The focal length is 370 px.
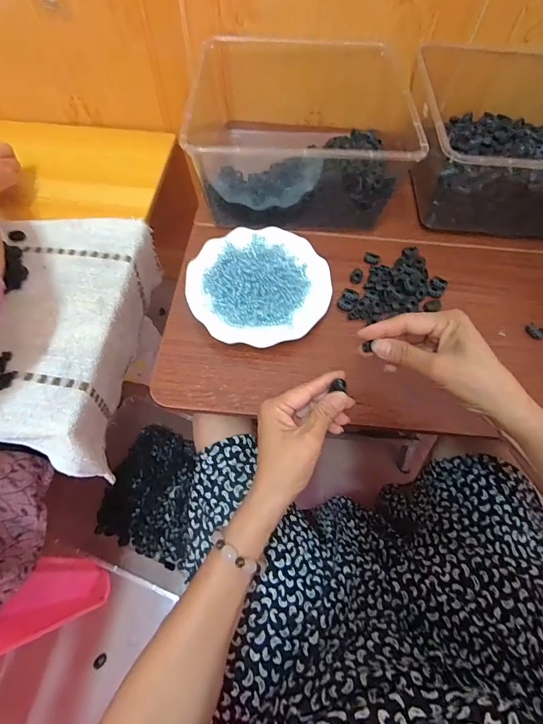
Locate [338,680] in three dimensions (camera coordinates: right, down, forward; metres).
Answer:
(0.063, 0.297, 0.392)

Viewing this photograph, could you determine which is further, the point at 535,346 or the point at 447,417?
the point at 535,346

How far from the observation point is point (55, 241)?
1.796 feet

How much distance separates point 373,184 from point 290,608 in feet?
1.719

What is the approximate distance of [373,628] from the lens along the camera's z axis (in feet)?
1.510

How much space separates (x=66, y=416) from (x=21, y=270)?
9.44 inches

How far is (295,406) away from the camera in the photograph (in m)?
0.362

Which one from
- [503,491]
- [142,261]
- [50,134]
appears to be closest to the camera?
[503,491]

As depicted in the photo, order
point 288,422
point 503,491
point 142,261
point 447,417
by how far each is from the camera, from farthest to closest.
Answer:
point 142,261 > point 503,491 > point 447,417 > point 288,422

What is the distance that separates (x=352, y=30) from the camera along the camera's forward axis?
1.706ft

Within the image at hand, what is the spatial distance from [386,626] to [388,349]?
33.2 cm

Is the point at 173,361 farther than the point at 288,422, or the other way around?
the point at 173,361

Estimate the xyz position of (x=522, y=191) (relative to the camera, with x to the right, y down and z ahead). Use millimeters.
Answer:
(325, -223, 457)

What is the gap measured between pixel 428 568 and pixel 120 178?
3.132 feet

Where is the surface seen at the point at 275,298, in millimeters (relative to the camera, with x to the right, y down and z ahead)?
(5, -84, 461)

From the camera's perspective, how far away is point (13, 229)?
542mm

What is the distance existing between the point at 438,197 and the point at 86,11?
0.618 meters

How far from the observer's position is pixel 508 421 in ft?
1.025

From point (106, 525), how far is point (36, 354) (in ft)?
1.620

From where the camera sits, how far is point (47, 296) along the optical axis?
0.519m

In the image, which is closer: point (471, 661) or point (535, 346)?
point (471, 661)

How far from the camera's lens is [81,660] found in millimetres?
744

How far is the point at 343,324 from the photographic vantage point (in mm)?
479
